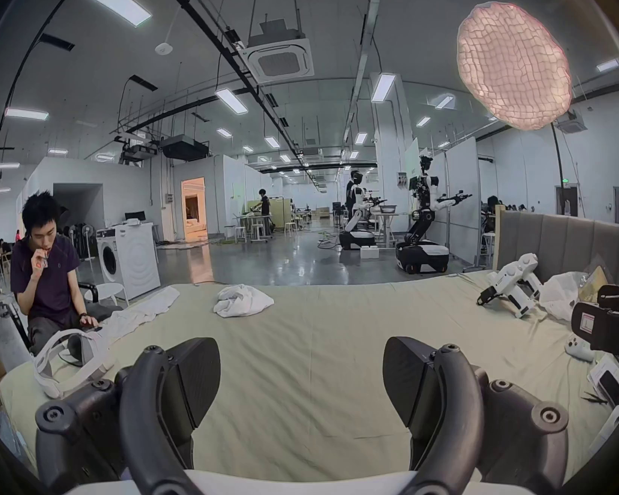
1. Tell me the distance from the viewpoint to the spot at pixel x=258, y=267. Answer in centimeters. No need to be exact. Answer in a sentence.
The z-distance from the camera to the spot at pixel x=258, y=267 is 345 cm.
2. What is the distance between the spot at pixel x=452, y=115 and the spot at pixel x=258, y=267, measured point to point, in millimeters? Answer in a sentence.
The real-world distance between the spot at pixel x=452, y=115 and the spot at pixel x=258, y=267 is approximately 8280 mm.
